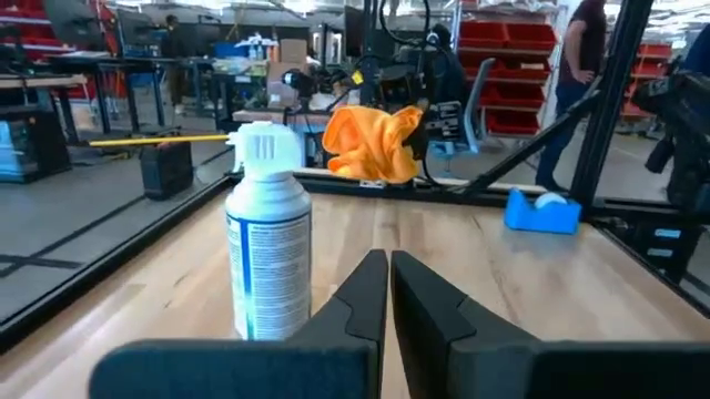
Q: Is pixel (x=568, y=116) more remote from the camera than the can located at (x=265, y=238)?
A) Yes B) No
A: A)
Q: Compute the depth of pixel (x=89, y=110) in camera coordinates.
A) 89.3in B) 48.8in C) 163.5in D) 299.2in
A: C)
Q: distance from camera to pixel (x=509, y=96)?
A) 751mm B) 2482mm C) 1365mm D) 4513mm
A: D)
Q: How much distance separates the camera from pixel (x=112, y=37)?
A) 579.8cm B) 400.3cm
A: B)
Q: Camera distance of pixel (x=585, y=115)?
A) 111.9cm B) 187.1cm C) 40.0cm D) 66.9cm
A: D)
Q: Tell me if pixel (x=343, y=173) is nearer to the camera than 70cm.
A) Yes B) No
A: A)
